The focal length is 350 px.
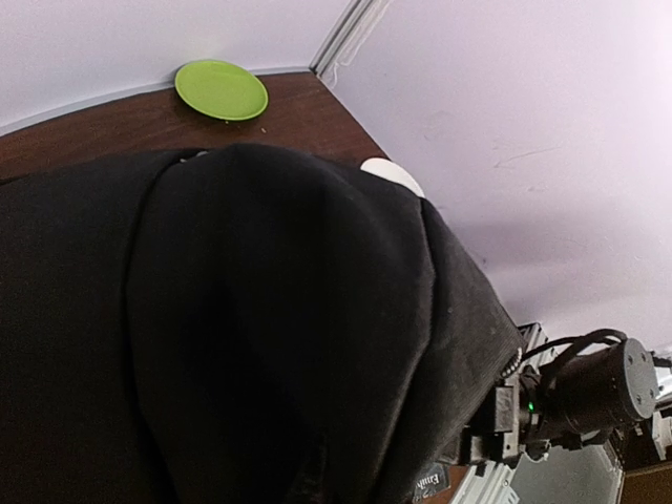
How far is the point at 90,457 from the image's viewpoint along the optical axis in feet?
0.321

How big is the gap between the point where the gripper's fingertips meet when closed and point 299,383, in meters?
0.027

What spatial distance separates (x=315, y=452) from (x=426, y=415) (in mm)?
29

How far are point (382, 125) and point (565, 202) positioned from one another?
0.391 m

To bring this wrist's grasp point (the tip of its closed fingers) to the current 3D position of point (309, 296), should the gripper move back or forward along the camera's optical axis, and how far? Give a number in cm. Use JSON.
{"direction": "forward", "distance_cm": 2.0}

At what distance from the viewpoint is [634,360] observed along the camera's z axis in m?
0.164

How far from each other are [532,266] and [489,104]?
1.037ft

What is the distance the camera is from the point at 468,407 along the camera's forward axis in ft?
0.286

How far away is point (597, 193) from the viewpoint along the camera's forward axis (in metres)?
0.490

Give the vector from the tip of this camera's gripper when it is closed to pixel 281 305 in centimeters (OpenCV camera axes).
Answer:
(-2.2, -3.9, 2.5)

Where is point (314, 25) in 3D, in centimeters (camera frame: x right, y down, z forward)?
(-5.8, -45.3, 57.2)

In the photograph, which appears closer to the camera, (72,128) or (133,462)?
(133,462)

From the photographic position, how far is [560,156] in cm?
50.7

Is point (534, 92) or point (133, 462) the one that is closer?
point (133, 462)

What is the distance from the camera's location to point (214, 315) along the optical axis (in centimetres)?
12.8

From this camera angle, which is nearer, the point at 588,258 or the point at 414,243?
the point at 414,243

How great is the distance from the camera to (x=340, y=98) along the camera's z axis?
724 mm

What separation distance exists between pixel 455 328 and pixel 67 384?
14.4cm

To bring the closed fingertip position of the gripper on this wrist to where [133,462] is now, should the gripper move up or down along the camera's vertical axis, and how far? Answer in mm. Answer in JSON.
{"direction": "down", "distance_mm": 26}

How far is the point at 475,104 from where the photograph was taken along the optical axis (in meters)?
0.561

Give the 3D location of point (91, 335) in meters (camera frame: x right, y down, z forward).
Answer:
(-0.104, 0.030, 0.118)

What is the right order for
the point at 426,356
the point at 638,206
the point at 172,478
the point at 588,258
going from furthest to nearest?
the point at 588,258 → the point at 638,206 → the point at 172,478 → the point at 426,356

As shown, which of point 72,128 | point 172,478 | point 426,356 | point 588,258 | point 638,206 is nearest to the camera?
point 426,356

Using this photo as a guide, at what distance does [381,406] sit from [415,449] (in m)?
0.014

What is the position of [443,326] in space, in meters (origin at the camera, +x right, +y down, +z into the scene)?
(0.026, 0.017, 0.092)

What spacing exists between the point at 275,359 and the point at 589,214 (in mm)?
612

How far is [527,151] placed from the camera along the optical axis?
541 millimetres
